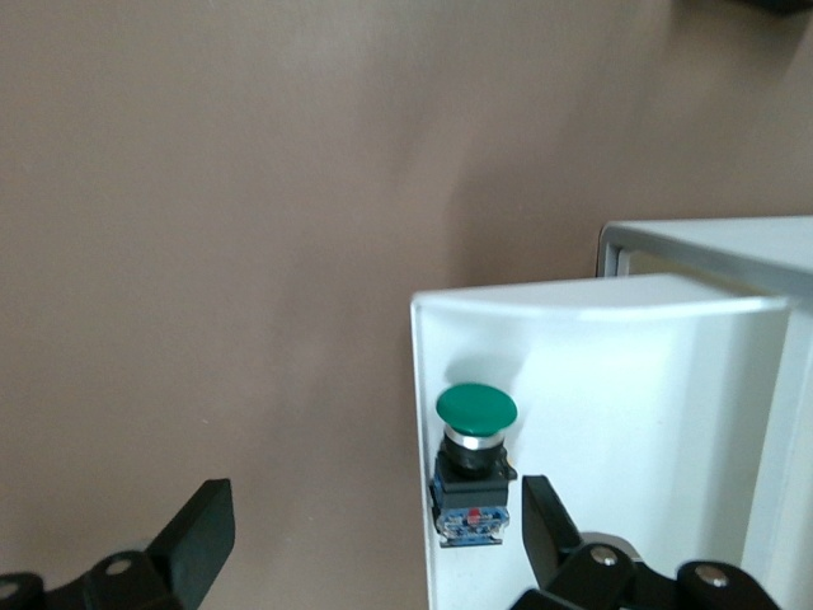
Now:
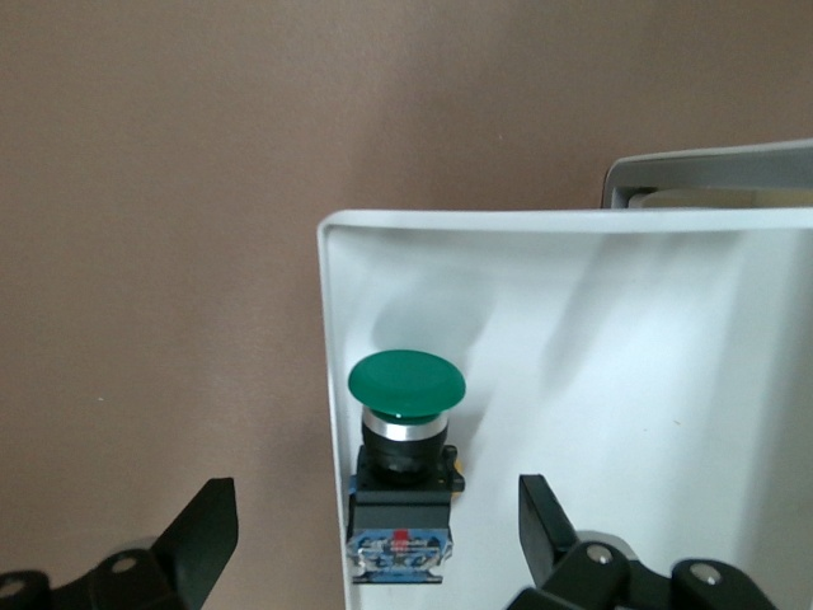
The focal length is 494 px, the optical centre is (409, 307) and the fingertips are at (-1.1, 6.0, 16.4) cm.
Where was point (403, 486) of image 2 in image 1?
[475, 478]
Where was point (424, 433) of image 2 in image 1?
[490, 443]
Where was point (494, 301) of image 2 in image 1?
[531, 347]
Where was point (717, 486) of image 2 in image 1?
[688, 465]
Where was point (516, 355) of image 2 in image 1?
[545, 382]
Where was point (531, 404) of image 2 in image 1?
[556, 415]
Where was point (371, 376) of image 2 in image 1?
[452, 405]
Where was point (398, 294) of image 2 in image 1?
[465, 344]
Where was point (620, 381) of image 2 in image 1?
[618, 396]
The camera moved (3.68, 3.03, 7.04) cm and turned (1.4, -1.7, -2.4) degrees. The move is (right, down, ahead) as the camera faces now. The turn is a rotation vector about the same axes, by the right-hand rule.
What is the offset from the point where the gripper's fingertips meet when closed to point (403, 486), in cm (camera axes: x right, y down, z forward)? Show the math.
Same point in image 1: (475, 478)
Lens distortion: small
Corrected for the turn = (475, 478) rotated by (-1.4, 1.7, 2.4) degrees = (483, 495)
Disparity in x = 483 − 403 = 80 px
Pixels from centre = 483 − 409 = 74 px
Depth = (focal length × move right − pixels from centre × move ahead) ÷ disparity = (494 × 3.68 − 74 × 7.04) ÷ 80 = (1817.92 − 520.96) ÷ 80 = 1296.96 ÷ 80 = 16.2 cm
Right of the camera = (x − centre x) × depth ÷ focal length = (403 − 409) × 16.2 ÷ 494 = -0.2 cm
Down from the camera = (y − centre y) × depth ÷ focal length = (486 − 307) × 16.2 ÷ 494 = 5.9 cm
From the fingertips = (right, down, depth) − fingertips = (-0.2, 5.9, 16.2) − (-1.1, 6.0, 16.4) = (0.9, -0.1, -0.2) cm
Between the fingers? yes
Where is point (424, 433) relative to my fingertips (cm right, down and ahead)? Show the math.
Same point in image 1: (490, 443)
Lens distortion: small
Corrected for the turn = (490, 443) rotated by (-1.4, 1.7, 2.4) degrees = (500, 460)
Disparity in x = 500 − 424 = 76 px
Pixels from centre = 500 − 409 = 91 px
Depth = (focal length × move right − pixels from centre × move ahead) ÷ disparity = (494 × 3.68 − 91 × 7.04) ÷ 76 = (1817.92 − 640.64) ÷ 76 = 1177.28 ÷ 76 = 15.5 cm
Right of the camera = (x − centre x) × depth ÷ focal length = (424 − 409) × 15.5 ÷ 494 = 0.5 cm
Down from the camera = (y − centre y) × depth ÷ focal length = (433 − 307) × 15.5 ÷ 494 = 4.0 cm
From the fingertips = (right, down, depth) − fingertips = (0.5, 4.0, 15.5) − (-1.1, 6.0, 16.4) = (1.6, -2.0, -0.9) cm
Between the fingers? no
